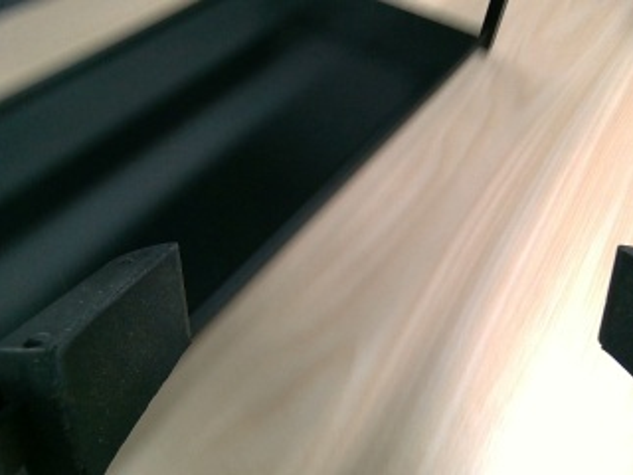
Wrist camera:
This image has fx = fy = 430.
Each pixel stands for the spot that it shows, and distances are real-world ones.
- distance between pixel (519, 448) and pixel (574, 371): 0.051m
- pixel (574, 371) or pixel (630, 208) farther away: pixel (630, 208)
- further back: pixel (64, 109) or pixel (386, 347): pixel (64, 109)
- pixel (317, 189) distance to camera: 0.254m
